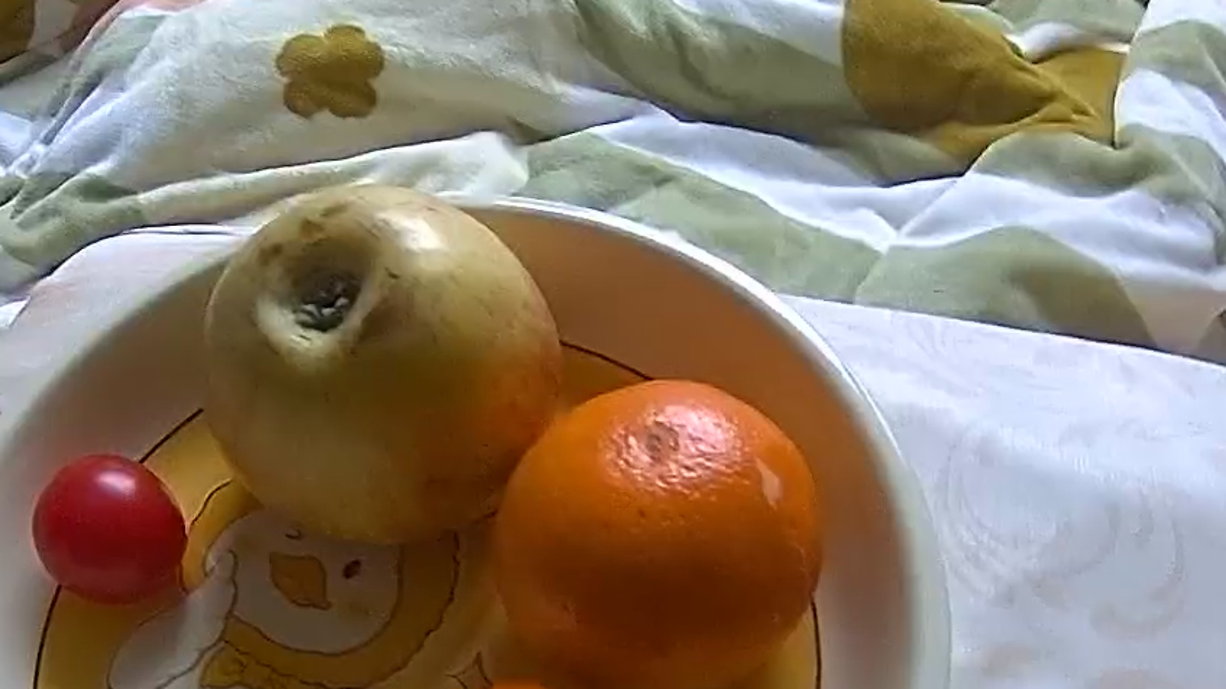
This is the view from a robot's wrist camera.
Q1. When shrinking the frame from the left edge only, which survives the crop longest, the pale apple or the larger orange @ (657, 534)? Format: JSON
A1. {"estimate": "the larger orange"}

Q2. From the camera's own point of view, is the cherry tomato @ (109, 526) toward its left or right? Format: JSON
A2. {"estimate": "left"}

Q3. After a quarter turn clockwise, is the pale apple above or below the larger orange @ (657, 534)? Format: JSON
A3. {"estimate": "above"}

Q4. If the plate @ (905, 586) were shoved to the left across the picture, would it head toward the middle or the edge? Format: JSON
A4. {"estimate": "the middle"}

Q5. To set a sponge in the opposite half of the image from the part of the plate @ (905, 586), should the robot put it in the right or left half? Format: JSON
A5. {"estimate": "left"}

